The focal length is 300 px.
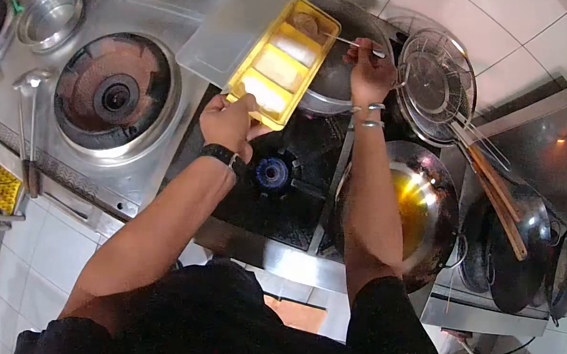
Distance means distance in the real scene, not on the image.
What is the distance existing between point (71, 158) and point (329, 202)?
75.9 cm

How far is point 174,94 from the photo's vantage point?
30.93 inches

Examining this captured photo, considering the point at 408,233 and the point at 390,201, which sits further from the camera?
the point at 408,233

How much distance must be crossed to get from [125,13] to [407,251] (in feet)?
3.819

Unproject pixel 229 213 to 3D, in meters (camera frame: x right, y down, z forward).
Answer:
(-0.127, 0.089, 0.695)

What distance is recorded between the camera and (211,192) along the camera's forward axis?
0.365 m

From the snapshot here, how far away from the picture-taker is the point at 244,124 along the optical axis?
39.0cm

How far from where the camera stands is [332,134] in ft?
2.490

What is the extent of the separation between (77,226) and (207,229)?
1050 millimetres

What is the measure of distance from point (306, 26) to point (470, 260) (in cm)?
93.8

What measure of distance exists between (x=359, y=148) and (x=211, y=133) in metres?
0.234

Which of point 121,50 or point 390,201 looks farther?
point 121,50

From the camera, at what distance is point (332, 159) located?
76.6cm

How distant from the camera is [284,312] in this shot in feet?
4.624

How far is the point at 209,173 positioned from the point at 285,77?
24.1cm

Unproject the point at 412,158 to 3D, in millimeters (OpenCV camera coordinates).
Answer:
(337, -42, 710)

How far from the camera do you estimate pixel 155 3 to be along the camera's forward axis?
2.660 ft

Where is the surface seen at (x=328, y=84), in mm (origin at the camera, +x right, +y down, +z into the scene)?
(123, -238, 738)

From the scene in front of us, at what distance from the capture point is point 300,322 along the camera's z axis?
4.505 ft

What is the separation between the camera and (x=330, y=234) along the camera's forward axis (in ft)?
2.399
